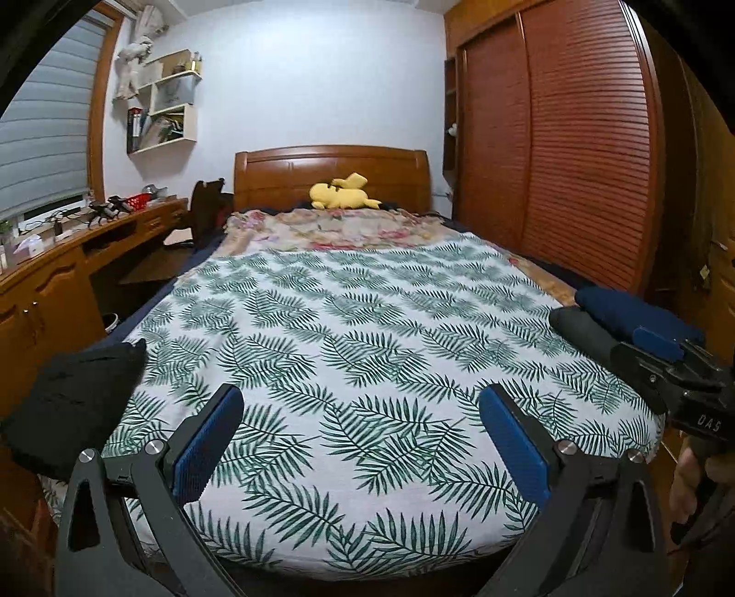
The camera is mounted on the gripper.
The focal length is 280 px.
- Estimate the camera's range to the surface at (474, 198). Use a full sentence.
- The camera is separated from the surface at (474, 198) by 145 cm.
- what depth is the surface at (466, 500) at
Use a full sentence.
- The camera sees the surface at (466, 500) at a depth of 24 cm.
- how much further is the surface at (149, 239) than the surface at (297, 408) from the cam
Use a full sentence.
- Seen from the camera, the surface at (149, 239) lies further off than the surface at (297, 408) by about 90 cm.
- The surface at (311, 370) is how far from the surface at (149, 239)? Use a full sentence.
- As the crow flies, the surface at (149, 239) to the surface at (311, 370) is 149 cm.
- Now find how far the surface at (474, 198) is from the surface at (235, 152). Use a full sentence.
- The Euclidean distance from the surface at (235, 152) to the surface at (474, 198) measures 159 cm.
